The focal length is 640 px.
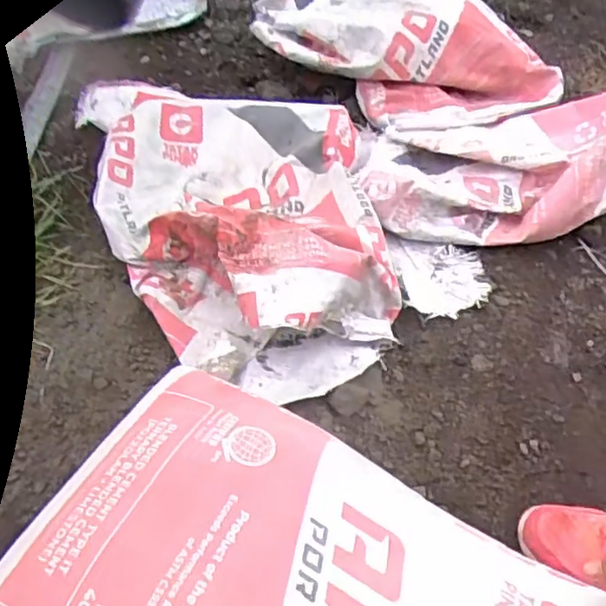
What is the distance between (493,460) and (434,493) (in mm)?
88

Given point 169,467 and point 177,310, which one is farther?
point 177,310

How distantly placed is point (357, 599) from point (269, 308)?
34.1 cm

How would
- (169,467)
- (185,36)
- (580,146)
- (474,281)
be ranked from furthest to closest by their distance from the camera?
(185,36) > (580,146) > (474,281) > (169,467)

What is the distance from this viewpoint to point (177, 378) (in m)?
0.715

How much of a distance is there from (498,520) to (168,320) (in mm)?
481

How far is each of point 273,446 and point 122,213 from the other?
448 mm

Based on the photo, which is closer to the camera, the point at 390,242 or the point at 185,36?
the point at 390,242

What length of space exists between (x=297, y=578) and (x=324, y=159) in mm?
632

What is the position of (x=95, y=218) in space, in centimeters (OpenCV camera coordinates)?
(-31.1, -12.6, 96.1)

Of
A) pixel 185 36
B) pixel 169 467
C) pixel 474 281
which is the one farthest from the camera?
pixel 185 36

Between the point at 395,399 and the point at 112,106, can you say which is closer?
the point at 395,399

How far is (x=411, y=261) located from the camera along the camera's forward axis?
37.75 inches

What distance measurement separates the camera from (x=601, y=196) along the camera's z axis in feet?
3.259

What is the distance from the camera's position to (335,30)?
44.42 inches

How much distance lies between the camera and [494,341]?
2.955ft

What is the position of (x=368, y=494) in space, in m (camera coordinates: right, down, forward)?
(0.064, 0.189, 0.633)

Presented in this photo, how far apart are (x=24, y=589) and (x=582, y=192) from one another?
88.2 cm

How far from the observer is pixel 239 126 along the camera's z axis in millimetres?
1029

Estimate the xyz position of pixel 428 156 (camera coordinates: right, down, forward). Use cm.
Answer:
(20.8, -24.2, 105.8)

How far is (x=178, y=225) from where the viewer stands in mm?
866

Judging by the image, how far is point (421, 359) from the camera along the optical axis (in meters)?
0.875

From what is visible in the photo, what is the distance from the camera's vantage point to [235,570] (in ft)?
1.817
